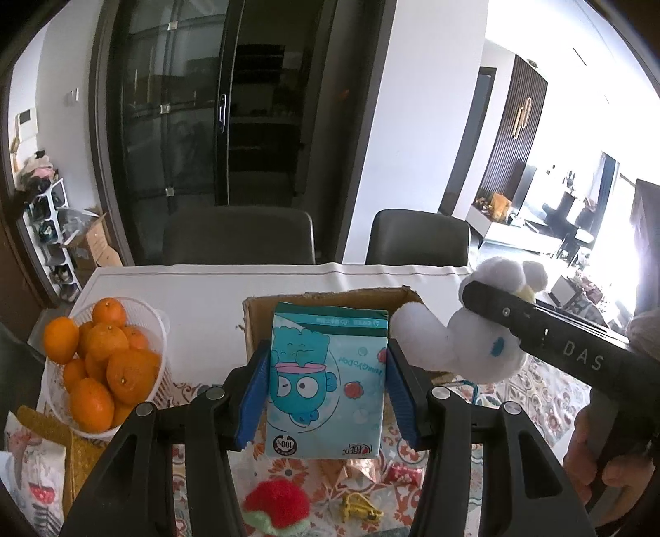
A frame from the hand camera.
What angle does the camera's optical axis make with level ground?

38°

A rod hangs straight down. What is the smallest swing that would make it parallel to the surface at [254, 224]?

23°

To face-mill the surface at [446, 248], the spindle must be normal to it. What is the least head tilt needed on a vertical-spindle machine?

57°

